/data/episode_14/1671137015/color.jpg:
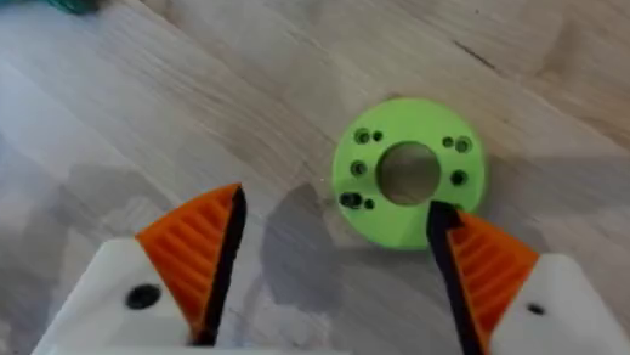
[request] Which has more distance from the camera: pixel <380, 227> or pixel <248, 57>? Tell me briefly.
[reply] Pixel <248, 57>, by depth.
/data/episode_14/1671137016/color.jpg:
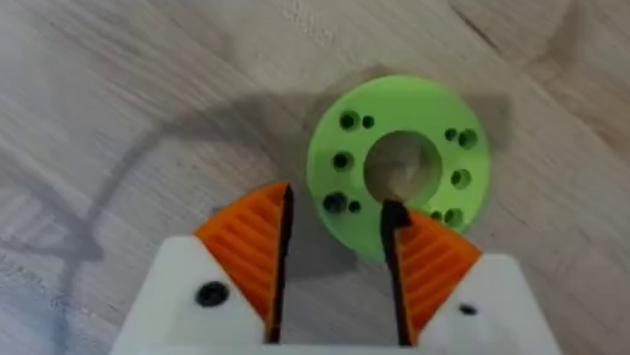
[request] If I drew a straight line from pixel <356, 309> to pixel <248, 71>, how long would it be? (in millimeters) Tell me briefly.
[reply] 132 mm or so.
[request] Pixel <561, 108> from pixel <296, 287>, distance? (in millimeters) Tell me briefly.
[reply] ~167 mm
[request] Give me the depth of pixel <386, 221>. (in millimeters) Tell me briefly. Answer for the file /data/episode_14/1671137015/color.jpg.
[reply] Close to 255 mm.
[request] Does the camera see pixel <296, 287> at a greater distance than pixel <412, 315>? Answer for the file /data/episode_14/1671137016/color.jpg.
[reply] yes
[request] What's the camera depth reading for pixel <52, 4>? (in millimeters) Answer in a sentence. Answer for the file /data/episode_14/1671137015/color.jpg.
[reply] It's roughly 312 mm from the lens.
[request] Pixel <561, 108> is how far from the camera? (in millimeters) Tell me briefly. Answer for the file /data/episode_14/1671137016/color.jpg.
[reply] Depth: 229 mm.
